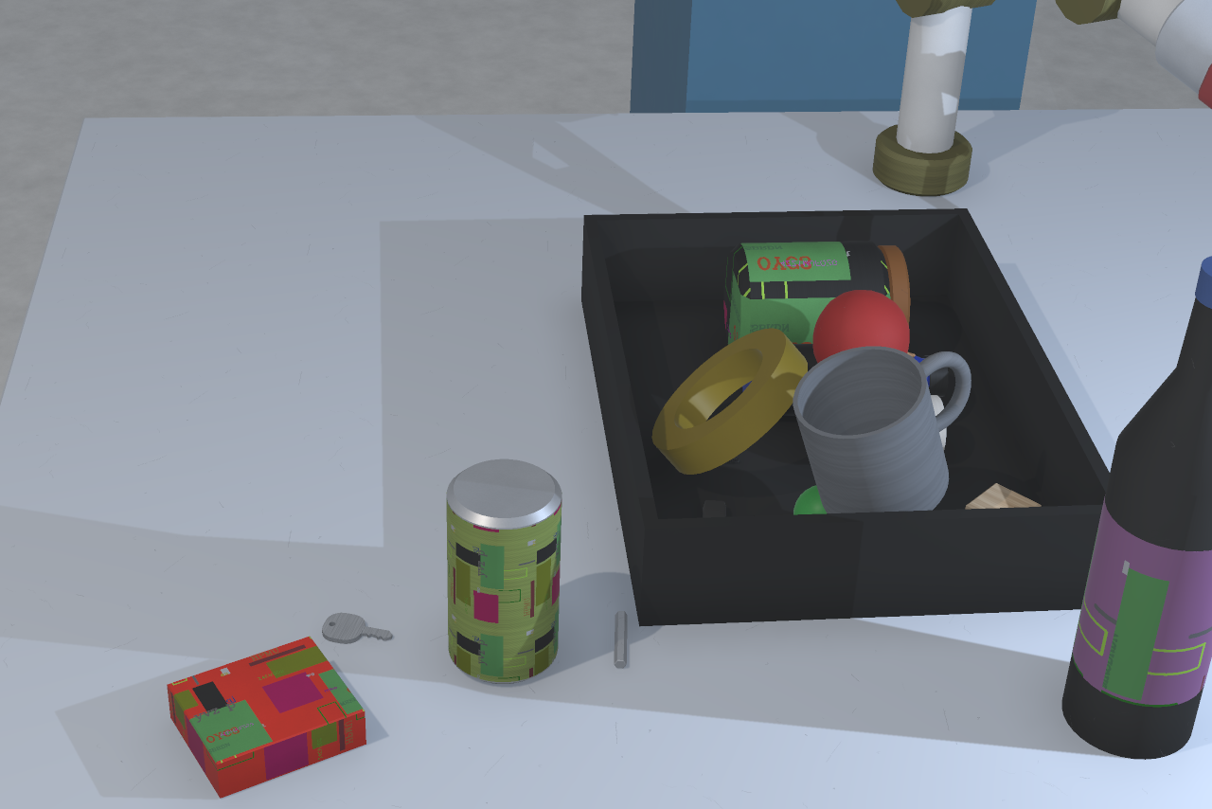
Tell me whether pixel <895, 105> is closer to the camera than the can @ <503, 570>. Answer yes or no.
no

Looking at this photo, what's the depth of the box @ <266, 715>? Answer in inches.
Somewhere near 43.7 inches.

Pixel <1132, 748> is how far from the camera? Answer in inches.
Roughly 44.8 inches.

